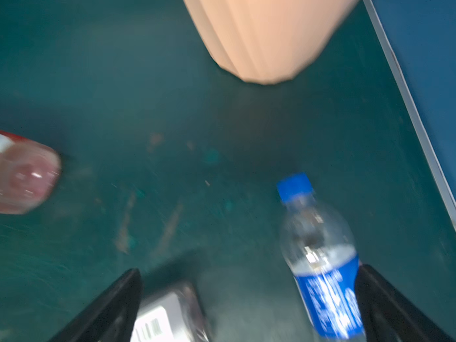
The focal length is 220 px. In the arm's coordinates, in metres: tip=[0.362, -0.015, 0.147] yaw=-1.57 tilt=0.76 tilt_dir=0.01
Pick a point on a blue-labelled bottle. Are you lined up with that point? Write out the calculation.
Blue-labelled bottle: at (316, 236)
Going straight down, the gripper lands at: (239, 246)
Gap right in the image ≈ 0.062 m
Gap up in the image ≈ 0.011 m
Image right, in the arm's axes = (cos(yaw), sin(yaw)) = (cos(-1.57), sin(-1.57)) = (0.001, -1.000)
Image up, in the arm's axes = (-sin(yaw), cos(yaw)) = (1.000, 0.001)
Move = gap right × image right + gap up × image up = 0.062 × (0.001, -1.000) + 0.011 × (1.000, 0.001) = (0.011, -0.062) m
New position = tip + move = (0.362, -0.015) + (0.011, -0.062) = (0.373, -0.077) m
Length of the move = √(0.011² + (-0.062)²) = 0.063 m
Lined up (within 0.02 m)? 0.063 ≥ 0.02, so no
